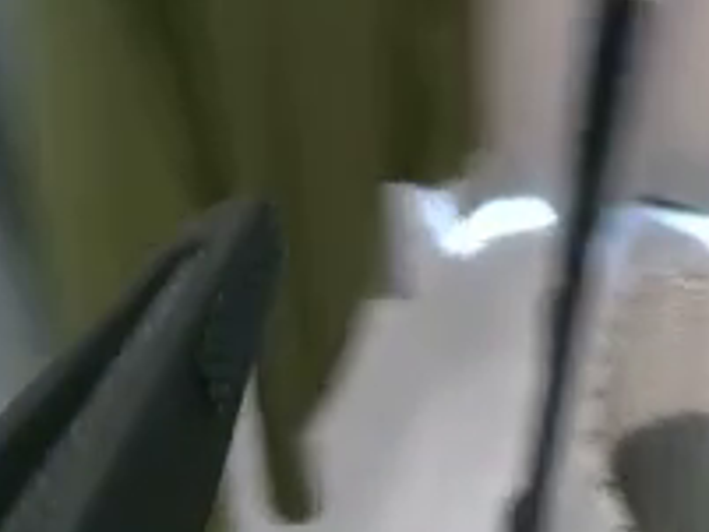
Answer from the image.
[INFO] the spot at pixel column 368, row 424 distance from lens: 1.33 m
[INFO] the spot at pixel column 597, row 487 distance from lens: 0.73 m
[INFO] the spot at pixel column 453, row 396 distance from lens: 1.36 m
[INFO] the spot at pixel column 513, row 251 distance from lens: 1.53 m
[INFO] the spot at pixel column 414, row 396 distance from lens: 1.36 m
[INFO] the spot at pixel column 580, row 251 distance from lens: 0.73 m
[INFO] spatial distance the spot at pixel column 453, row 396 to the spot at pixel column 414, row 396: 0.05 m
